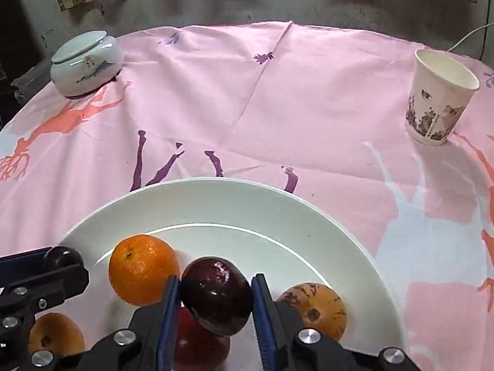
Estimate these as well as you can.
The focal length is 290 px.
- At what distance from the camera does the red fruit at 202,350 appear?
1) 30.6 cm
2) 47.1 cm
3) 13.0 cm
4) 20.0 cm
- 3
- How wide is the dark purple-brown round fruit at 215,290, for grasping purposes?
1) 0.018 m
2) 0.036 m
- 2
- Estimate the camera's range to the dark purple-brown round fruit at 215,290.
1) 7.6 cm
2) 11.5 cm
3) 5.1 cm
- 2
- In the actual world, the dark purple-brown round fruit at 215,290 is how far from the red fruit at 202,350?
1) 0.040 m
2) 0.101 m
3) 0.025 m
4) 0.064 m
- 1
